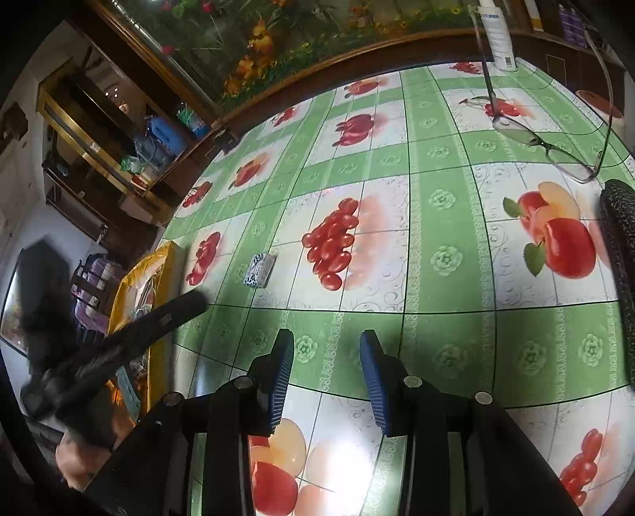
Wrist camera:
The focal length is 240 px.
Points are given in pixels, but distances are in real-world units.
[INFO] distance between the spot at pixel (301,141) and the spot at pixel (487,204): 306 millimeters
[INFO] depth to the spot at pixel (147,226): 3144 millimeters
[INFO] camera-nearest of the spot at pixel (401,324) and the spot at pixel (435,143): The spot at pixel (401,324)
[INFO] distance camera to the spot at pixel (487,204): 155 millimeters
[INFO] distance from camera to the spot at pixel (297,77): 889 millimeters
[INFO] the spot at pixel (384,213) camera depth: 200 millimeters
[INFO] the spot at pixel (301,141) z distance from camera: 356 millimeters
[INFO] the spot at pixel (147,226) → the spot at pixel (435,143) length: 4224 millimeters
